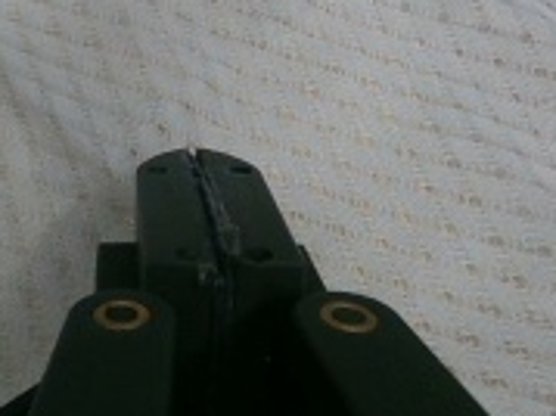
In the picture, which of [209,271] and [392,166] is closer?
[209,271]

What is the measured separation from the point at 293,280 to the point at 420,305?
0.046 metres

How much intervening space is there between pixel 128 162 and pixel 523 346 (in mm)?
72

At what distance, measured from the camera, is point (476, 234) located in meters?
0.126

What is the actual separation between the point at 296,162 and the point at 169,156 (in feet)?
0.079

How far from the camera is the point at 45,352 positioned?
10.4 cm

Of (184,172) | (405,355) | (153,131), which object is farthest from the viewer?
(153,131)

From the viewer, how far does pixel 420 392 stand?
2.60 inches

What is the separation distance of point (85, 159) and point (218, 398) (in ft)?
0.175

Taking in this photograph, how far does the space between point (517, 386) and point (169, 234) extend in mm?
70

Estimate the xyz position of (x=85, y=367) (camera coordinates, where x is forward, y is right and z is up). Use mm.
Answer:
(62, -18, -15)

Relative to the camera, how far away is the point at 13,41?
0.388ft

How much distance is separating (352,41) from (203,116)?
0.033 m

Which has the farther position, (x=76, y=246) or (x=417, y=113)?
(x=417, y=113)

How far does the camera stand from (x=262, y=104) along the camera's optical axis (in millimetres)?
124

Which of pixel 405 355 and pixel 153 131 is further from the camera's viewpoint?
pixel 153 131

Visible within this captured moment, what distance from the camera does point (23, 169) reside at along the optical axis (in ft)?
0.367

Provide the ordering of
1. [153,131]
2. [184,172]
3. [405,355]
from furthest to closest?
[153,131]
[184,172]
[405,355]

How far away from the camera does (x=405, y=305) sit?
119mm

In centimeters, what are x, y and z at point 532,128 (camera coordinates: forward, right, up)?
(13.6, 4.6, 1.5)

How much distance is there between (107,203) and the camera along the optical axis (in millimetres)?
114

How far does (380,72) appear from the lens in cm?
13.2

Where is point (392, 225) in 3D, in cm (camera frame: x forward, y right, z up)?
(12.2, 1.9, -0.3)
